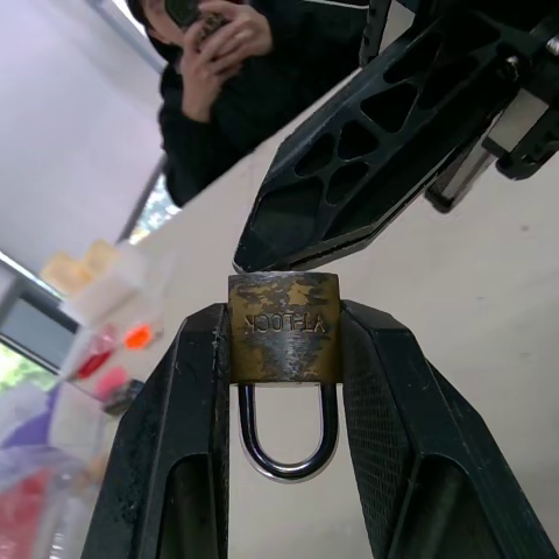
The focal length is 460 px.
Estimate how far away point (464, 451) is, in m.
0.058
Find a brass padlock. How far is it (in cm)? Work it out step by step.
Pixel: (283, 313)
Edge pixels: (283, 273), (289, 481)
Apparent span = sqrt((289 - 283)^2 + (481 - 273)^2) = 208 px
Real span ≈ 4.6 cm
Depth = focal length * real span / apparent span = 460 * 4.6 / 208 = 10.2 cm
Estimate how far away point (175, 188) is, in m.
1.050
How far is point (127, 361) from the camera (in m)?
0.561
